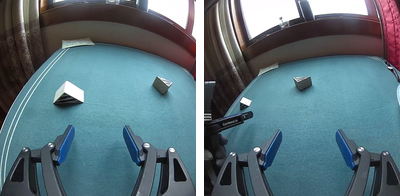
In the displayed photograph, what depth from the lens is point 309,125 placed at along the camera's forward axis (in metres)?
0.178

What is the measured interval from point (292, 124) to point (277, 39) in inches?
22.71

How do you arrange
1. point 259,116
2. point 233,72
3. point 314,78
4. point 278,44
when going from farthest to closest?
point 233,72, point 278,44, point 314,78, point 259,116

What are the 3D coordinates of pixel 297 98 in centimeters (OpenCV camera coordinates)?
(-1.3, 0.1, 25.5)

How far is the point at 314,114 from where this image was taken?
19.6 cm

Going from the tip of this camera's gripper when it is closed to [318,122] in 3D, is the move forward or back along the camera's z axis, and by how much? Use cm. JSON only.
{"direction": "forward", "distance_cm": 5.2}

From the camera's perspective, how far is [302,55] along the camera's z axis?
553mm

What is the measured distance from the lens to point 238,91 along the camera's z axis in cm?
70.9

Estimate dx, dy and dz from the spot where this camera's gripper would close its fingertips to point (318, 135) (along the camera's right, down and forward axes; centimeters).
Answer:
(1.7, 2.0, 3.1)

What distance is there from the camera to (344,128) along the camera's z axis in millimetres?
149

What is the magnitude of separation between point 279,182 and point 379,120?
0.721ft

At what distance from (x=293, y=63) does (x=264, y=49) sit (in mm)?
293

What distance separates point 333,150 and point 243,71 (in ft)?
2.764

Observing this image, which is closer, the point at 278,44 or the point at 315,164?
the point at 315,164

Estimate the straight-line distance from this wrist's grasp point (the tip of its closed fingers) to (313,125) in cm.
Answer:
5.1

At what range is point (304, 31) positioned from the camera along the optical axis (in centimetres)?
45.6

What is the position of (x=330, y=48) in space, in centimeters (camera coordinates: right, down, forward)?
(16.3, -30.1, 48.1)

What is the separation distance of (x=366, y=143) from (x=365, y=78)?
8.39 inches

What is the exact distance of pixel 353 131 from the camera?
13.8cm

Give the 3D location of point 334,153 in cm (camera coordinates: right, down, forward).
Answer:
(5.1, 8.7, 12.2)

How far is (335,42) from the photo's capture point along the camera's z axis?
1.478 ft

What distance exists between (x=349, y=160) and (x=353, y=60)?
1.444 feet

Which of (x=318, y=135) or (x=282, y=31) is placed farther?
(x=282, y=31)

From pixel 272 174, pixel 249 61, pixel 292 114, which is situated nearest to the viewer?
pixel 272 174

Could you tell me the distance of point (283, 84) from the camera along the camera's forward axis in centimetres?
34.1

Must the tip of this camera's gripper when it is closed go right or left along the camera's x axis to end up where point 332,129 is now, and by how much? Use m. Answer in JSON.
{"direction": "right", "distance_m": 0.044}

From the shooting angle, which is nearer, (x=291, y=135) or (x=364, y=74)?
(x=291, y=135)
